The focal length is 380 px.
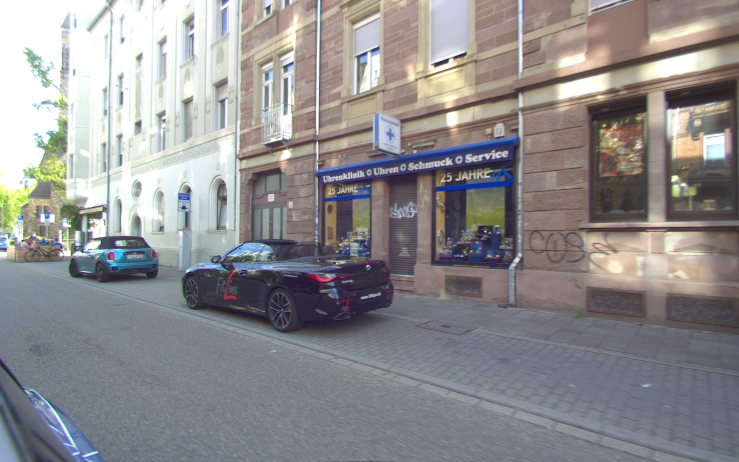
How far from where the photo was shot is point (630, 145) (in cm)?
641

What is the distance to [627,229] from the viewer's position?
6.16m

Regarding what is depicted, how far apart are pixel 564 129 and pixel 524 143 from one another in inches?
27.1

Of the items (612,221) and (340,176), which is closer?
(612,221)

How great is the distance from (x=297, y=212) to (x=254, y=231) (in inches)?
111

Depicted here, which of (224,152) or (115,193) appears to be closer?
(224,152)

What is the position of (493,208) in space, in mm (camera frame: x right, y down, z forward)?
(2832, -461, 8412)

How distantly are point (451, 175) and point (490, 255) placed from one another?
188cm

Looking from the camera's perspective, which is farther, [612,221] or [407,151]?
[407,151]

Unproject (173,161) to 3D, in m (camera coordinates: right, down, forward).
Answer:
(-8.88, -3.11, 17.90)

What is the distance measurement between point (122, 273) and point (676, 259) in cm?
1402

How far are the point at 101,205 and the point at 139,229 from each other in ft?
20.1

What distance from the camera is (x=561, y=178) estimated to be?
6737 mm

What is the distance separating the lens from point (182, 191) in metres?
17.4

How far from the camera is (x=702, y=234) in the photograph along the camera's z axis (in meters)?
5.55

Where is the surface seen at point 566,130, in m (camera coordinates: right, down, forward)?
(3.53, -1.68, 6.67)

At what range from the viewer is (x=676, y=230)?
577 cm

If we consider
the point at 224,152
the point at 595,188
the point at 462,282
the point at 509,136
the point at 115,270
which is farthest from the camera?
the point at 224,152

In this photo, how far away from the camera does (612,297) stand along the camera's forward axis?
20.3 feet

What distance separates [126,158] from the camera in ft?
73.2

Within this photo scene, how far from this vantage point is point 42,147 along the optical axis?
38350 mm

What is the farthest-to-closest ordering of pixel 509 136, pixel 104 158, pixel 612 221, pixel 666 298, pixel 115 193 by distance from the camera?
pixel 104 158 → pixel 115 193 → pixel 509 136 → pixel 612 221 → pixel 666 298

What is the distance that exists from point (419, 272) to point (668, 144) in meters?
4.95
